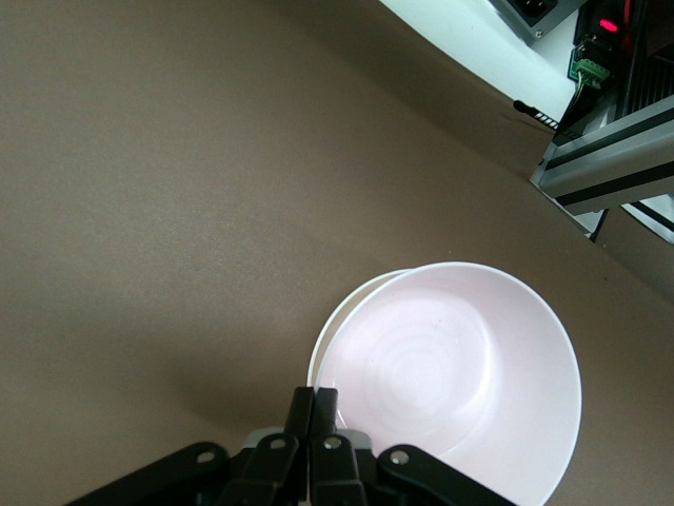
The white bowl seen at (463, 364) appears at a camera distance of 20.5 centimeters.
